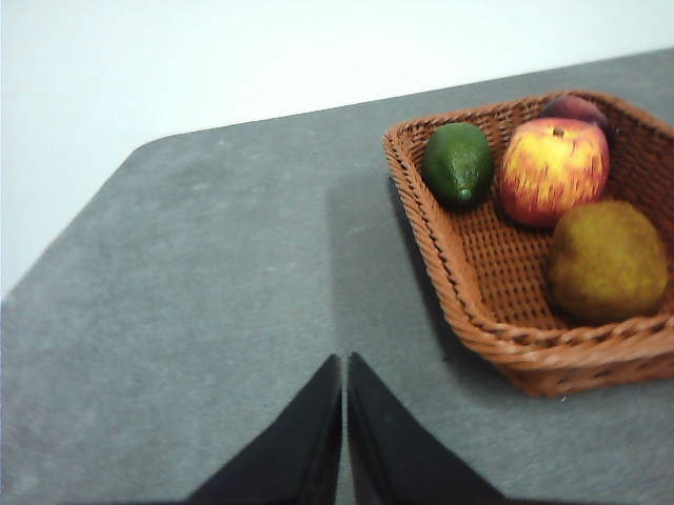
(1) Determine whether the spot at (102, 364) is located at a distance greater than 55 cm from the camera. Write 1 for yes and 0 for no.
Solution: 0
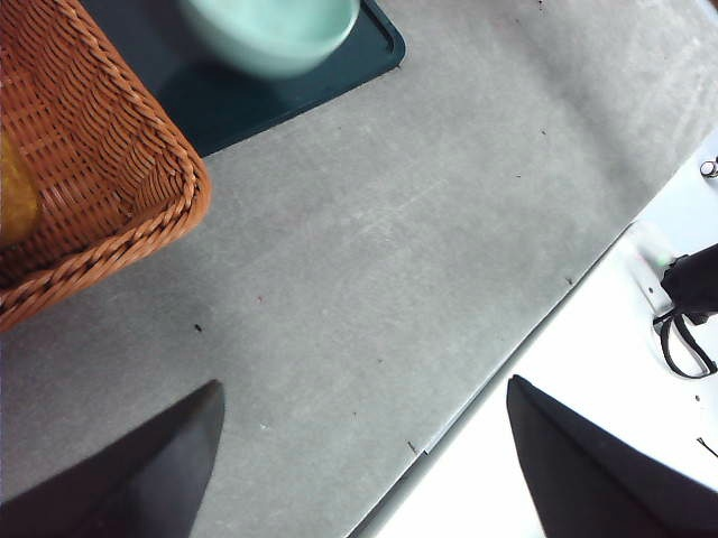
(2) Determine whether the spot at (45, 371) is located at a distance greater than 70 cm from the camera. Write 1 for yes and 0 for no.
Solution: 0
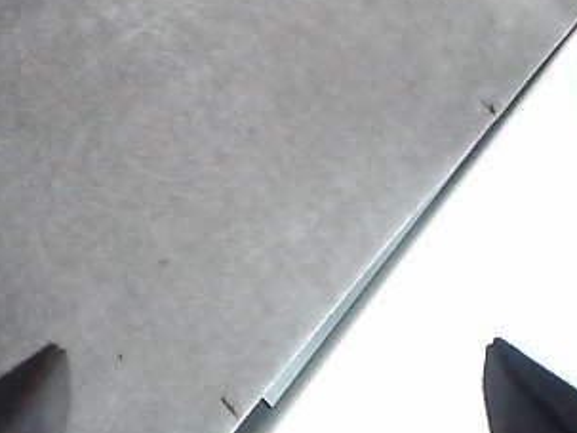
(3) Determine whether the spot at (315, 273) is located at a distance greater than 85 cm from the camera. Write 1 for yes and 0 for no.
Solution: 0
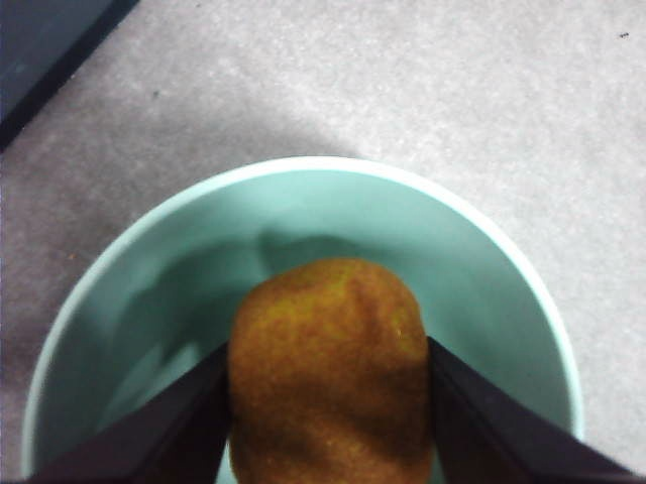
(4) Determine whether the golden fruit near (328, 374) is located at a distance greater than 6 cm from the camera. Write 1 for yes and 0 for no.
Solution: 1
